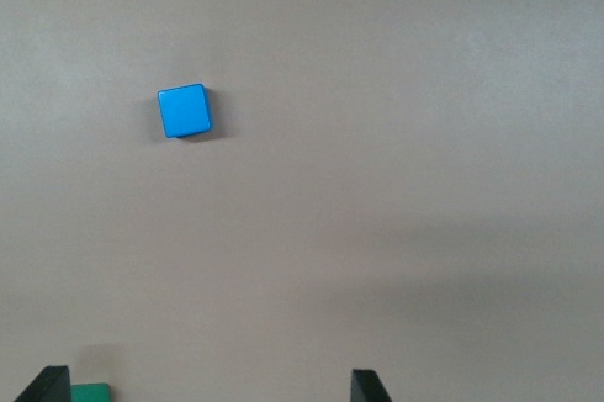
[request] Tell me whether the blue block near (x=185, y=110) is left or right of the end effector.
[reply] left
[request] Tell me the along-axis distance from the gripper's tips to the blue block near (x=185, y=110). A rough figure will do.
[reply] around 0.36 m
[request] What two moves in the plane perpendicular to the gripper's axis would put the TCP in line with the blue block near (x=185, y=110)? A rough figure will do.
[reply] left: 0.05 m, then up: 0.12 m
